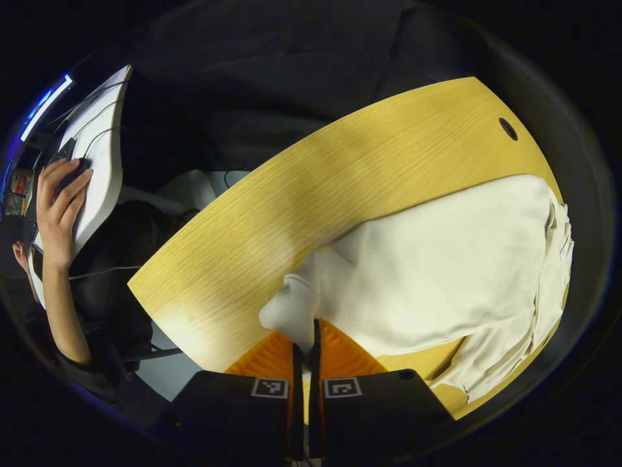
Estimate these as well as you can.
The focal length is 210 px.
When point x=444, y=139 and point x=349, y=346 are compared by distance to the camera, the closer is point x=349, y=346.
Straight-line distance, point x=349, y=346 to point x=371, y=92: 0.803m.
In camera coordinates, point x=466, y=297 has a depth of 0.160m.
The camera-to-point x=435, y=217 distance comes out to 0.166m.
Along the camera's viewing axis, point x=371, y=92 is 0.548m out.
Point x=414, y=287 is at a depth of 0.160m.
